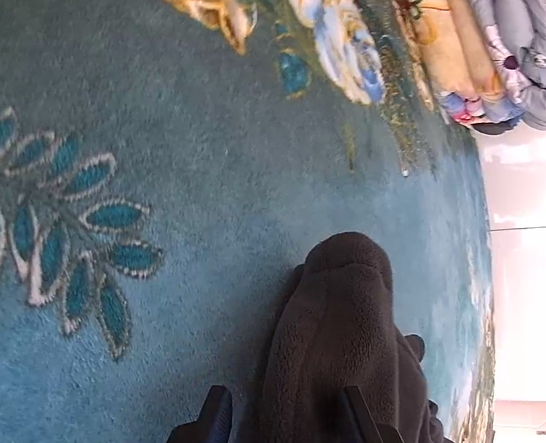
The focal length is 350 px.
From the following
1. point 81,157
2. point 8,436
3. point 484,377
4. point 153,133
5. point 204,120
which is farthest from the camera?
point 484,377

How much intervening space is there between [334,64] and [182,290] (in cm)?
26.6

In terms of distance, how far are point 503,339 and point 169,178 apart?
6.477 ft

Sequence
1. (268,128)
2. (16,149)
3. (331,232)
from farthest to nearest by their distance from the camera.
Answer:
1. (331,232)
2. (268,128)
3. (16,149)

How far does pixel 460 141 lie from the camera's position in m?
0.947

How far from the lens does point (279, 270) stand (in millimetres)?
191

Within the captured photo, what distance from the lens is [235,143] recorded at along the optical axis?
18.2 cm

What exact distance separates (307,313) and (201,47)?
15.2 centimetres

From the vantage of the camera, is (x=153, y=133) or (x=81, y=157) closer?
(x=81, y=157)

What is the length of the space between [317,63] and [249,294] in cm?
21.6

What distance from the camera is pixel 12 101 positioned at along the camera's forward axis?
9.3 centimetres

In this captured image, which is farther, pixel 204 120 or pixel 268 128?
pixel 268 128

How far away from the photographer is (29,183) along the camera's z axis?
0.096 m

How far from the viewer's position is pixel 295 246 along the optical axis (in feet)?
0.677

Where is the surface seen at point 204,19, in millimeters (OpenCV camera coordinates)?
(-40, -124, 182)

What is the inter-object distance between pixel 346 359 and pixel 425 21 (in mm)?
798

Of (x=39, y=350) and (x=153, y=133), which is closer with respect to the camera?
(x=39, y=350)

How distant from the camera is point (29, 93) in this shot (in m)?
0.098

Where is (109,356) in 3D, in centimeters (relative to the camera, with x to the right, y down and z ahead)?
(-5.8, 4.5, 10.6)

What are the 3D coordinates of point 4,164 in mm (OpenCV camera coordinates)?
(-87, -25, 89)

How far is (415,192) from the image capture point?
0.439 metres

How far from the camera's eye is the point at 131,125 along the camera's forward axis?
0.438 feet

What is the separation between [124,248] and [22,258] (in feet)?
0.130
